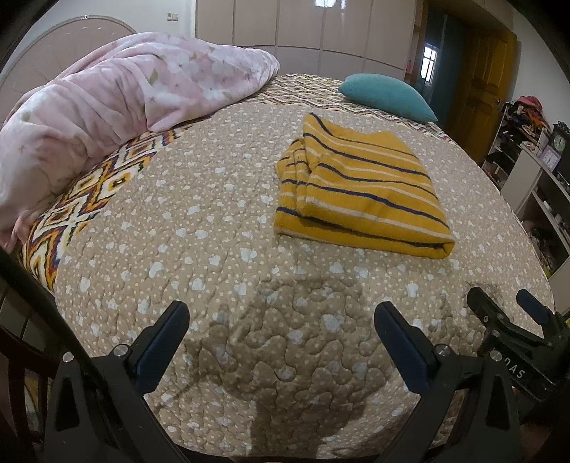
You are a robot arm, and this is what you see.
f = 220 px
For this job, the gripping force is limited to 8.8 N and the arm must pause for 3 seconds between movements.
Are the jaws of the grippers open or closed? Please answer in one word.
Open
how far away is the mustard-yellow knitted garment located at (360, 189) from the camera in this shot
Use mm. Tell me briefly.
That's 202 millimetres.
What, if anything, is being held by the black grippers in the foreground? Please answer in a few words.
Nothing is being held.
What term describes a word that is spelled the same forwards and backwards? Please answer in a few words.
A palindrome
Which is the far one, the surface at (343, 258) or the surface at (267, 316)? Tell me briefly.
The surface at (343, 258), it's more distant.
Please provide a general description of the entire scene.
The photo shows a bedroom with a bed covered in a mottled, pebble-like patterned cloth, on which a folded yellow striped cloth and a teal pillow rest. A pale pink floral blanket is heaped on the left, and a wardrobe, a wooden door and a cluttered shelf unit are visible in the background. Black robotic grippers extend into the foreground.
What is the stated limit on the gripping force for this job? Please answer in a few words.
8.8 N
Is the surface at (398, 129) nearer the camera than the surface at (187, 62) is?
No.
